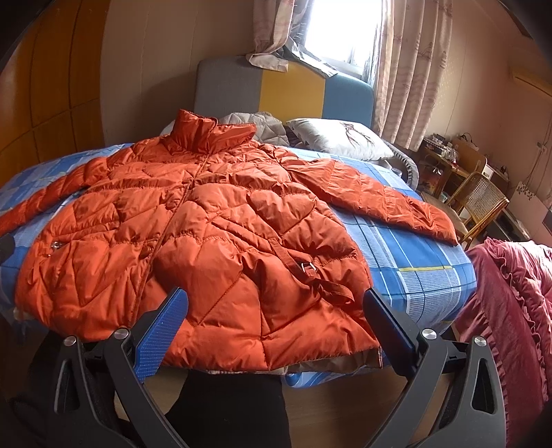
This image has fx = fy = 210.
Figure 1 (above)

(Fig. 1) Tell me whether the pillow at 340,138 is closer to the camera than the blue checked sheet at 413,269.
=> no
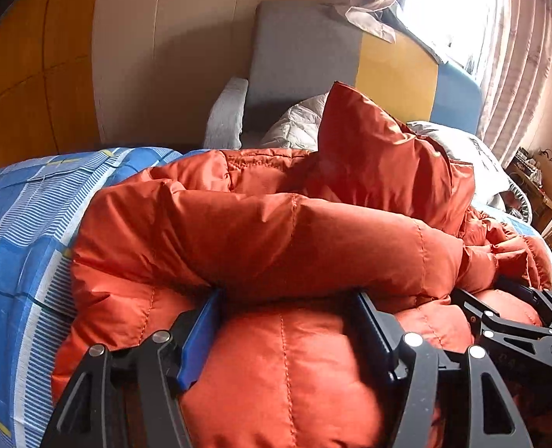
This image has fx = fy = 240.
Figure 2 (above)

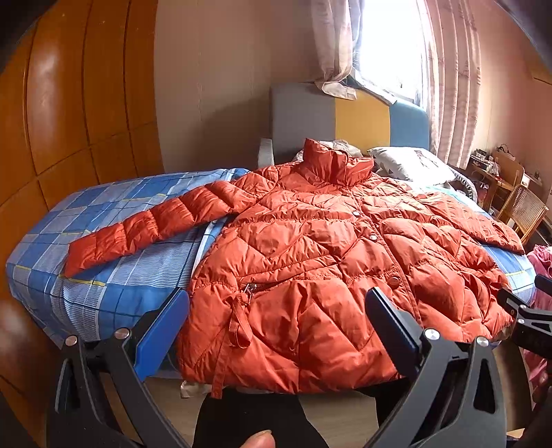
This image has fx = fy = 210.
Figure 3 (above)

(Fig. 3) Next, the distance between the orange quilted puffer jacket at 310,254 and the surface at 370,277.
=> about 0.091 m
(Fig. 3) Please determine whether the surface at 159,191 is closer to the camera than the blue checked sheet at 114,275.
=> no
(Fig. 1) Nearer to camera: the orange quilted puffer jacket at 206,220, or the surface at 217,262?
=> the surface at 217,262
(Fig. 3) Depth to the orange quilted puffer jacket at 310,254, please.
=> about 0.299 m
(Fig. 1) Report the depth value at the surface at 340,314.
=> about 0.180 m
